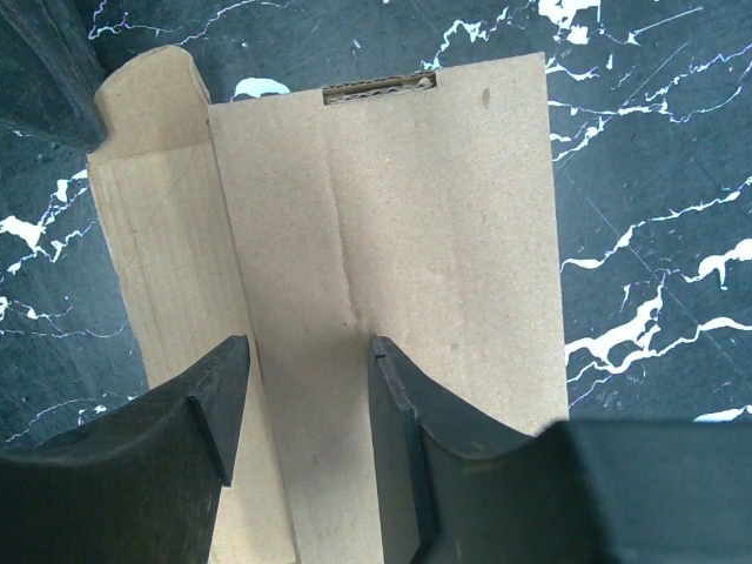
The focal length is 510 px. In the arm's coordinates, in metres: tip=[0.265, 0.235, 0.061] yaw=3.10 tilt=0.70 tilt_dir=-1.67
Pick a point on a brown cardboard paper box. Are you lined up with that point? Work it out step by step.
Brown cardboard paper box: pixel (387, 205)
Going straight down, the gripper lands at: (304, 347)
Error right in the picture: about 0.023 m
Error up in the picture: about 0.041 m
Picture right, in the arm's axes = (cos(yaw), sin(yaw)) = (cos(3.10), sin(3.10)) = (-0.999, 0.042)
Picture up, in the arm's axes = (-sin(yaw), cos(yaw)) = (-0.042, -0.999)
Move = error right * picture right + error up * picture up = 0.023 * (-0.999, 0.042) + 0.041 * (-0.042, -0.999) = (-0.025, -0.040) m
New position = tip + move = (0.265, 0.235) + (-0.025, -0.040) = (0.240, 0.195) m
Length of the move = sqrt((-0.025)^2 + (-0.040)^2) = 0.047 m
Lined up (within 0.02 m)? 0.047 >= 0.02, so no
